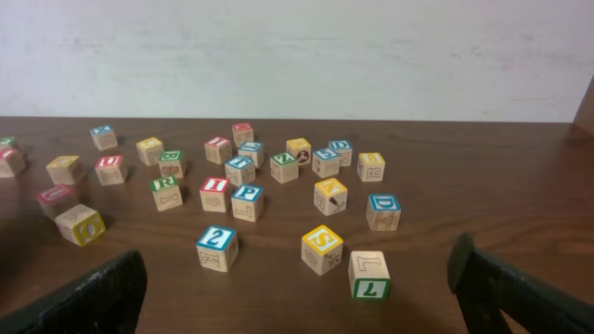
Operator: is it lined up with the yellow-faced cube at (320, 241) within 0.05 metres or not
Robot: No.
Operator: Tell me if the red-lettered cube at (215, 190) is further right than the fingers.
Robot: No.
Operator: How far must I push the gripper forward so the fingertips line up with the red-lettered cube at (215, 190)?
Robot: 24 centimetres.
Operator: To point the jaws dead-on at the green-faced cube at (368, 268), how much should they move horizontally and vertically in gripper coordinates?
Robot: Right by 6 centimetres / down by 12 centimetres.
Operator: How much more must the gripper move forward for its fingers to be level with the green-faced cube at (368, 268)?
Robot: 13 centimetres.
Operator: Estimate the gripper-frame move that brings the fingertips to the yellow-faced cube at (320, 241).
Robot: Right by 2 centimetres / down by 11 centimetres / forward by 16 centimetres.
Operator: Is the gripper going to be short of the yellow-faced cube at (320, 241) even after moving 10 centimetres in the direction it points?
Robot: Yes.
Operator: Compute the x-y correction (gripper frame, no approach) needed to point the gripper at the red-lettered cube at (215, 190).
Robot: Left by 9 centimetres / down by 10 centimetres.
